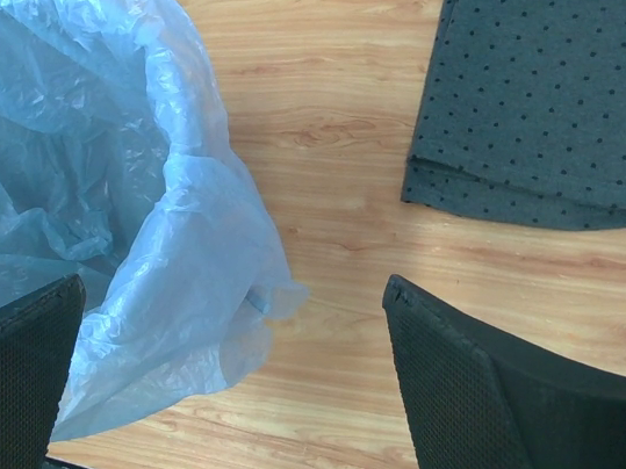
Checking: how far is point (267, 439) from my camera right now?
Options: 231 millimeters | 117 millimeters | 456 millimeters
456 millimeters

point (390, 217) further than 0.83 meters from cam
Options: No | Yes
No

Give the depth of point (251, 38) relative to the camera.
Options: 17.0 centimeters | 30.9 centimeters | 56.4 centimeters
56.4 centimeters

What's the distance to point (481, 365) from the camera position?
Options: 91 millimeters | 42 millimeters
91 millimeters

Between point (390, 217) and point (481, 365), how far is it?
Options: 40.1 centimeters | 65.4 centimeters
40.1 centimeters

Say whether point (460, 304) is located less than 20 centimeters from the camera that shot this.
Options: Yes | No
No

